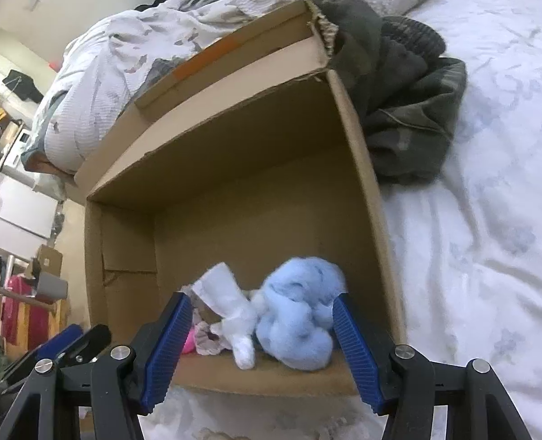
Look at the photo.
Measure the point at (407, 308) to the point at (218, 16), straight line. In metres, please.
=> My estimate is 0.562m.
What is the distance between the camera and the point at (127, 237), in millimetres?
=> About 306mm from the camera.
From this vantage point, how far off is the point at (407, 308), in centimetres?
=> 19.5cm from the camera.
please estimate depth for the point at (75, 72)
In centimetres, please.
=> Roughly 60.2cm.
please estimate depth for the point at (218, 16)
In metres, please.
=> The depth is 0.425m.
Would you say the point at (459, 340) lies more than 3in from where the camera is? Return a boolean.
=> true
